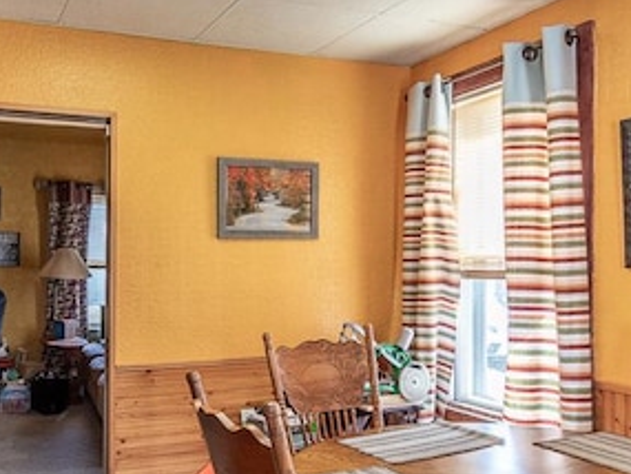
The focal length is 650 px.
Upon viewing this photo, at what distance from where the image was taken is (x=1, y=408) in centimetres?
551

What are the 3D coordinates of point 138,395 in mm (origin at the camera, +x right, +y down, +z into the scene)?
(-839, 750, 2947)

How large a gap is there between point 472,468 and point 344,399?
713 mm

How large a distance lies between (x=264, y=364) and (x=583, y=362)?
1.38 metres

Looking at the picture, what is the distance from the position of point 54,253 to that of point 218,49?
11.9ft

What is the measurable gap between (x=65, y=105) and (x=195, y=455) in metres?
1.77

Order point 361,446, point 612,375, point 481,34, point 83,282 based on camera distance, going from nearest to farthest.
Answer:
point 361,446 < point 612,375 < point 481,34 < point 83,282

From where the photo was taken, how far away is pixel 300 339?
11.1 ft

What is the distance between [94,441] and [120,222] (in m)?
2.57

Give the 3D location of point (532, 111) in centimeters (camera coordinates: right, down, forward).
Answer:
(87, -51, 297)

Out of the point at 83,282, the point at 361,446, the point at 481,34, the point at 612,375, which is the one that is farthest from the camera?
the point at 83,282

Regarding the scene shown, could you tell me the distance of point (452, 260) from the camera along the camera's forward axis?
3.45 m

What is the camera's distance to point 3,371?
5.76 meters

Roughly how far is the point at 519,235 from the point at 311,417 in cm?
119

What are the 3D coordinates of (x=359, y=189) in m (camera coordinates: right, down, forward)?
(0.21, -0.25, 3.64)

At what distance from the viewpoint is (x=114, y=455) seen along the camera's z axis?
2862 mm

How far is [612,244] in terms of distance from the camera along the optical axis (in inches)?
109

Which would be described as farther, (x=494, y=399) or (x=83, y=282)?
(x=83, y=282)

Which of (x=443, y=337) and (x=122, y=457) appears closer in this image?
(x=122, y=457)

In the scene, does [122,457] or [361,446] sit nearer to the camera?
[361,446]

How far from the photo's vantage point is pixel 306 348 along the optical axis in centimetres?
254

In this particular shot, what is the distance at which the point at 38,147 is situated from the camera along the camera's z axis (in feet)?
20.7

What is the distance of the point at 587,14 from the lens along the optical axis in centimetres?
287
